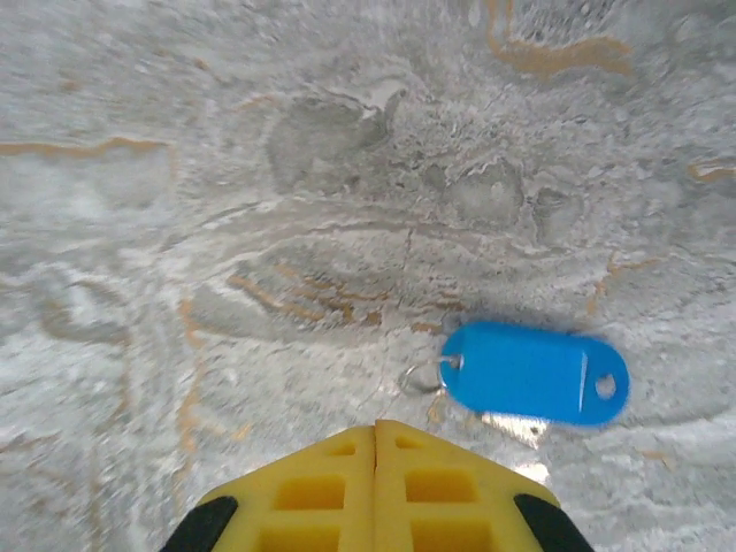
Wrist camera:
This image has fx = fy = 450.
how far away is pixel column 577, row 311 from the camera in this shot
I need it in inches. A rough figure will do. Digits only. 5
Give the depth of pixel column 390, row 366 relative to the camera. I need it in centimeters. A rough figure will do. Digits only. 12
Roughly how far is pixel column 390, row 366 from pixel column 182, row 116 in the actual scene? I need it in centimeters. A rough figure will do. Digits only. 8
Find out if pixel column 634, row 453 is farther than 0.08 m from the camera yes
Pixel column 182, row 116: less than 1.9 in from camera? no
